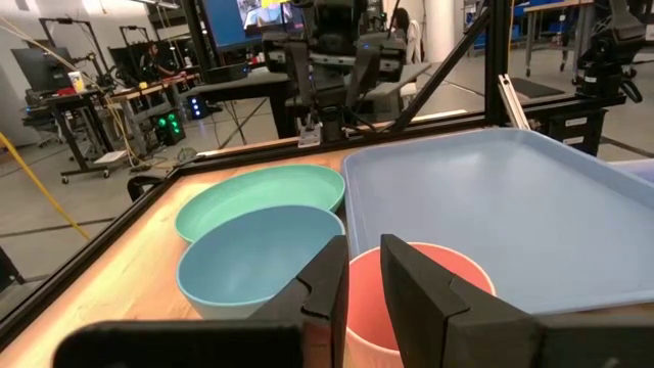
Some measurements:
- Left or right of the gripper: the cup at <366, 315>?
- Should be right.
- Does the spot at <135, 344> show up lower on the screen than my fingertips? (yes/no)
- Yes.
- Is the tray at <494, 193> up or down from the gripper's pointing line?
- You'd move down.
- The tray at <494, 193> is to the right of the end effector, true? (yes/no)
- Yes
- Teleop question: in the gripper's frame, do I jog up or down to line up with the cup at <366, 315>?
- It's down.
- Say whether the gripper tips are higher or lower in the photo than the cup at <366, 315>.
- In the photo, the gripper tips appear higher than the cup at <366, 315>.
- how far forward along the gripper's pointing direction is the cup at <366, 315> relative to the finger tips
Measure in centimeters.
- I'd say 7.9 centimeters.
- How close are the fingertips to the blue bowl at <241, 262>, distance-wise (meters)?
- Approximately 0.293 meters.
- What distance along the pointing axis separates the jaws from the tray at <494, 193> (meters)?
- Around 0.330 meters forward.
